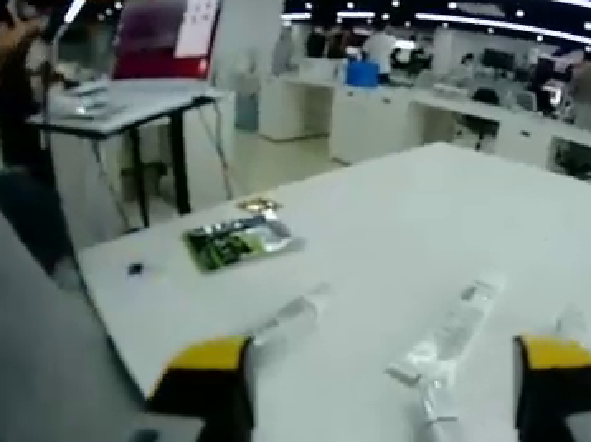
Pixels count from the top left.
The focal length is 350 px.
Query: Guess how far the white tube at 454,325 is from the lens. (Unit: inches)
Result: 13.0
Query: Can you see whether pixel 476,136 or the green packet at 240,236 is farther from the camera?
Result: pixel 476,136
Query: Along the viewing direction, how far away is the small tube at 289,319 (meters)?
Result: 0.318
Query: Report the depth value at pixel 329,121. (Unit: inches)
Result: 158.7
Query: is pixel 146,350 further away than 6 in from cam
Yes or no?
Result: Yes.
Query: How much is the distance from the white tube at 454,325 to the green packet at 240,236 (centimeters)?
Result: 31.8
